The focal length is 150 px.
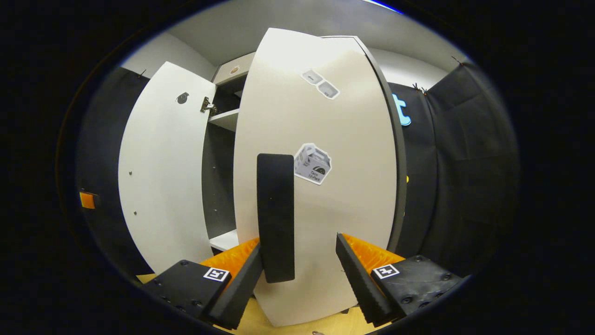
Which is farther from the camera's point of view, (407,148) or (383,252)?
(407,148)

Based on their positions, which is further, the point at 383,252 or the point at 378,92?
the point at 378,92

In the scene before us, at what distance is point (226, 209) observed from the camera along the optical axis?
483mm

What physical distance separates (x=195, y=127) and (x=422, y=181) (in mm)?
1147

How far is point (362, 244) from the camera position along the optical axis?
0.360ft

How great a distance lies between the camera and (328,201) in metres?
0.19

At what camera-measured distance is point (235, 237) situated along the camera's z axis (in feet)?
1.46

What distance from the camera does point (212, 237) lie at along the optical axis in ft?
1.29

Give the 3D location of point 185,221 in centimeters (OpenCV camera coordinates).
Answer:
(-31.0, 15.6, 29.7)

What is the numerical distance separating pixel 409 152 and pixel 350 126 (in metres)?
0.81

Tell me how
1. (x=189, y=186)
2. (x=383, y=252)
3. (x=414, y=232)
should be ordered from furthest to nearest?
(x=414, y=232)
(x=189, y=186)
(x=383, y=252)

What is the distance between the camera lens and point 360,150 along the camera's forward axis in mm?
197

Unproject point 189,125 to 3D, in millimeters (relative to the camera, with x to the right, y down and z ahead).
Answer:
(-315, -149, 325)

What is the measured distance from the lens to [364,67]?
0.21 meters

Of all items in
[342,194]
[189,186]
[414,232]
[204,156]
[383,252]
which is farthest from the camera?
[414,232]

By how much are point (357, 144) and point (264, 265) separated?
205 millimetres

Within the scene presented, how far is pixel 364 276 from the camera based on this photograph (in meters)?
0.06

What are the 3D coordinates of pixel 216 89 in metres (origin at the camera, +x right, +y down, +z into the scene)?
(-0.300, -0.341, 0.402)

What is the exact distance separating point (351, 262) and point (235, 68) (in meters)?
0.64

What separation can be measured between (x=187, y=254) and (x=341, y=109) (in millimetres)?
534

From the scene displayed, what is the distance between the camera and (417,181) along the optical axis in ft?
2.27

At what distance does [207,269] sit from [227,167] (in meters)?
0.50
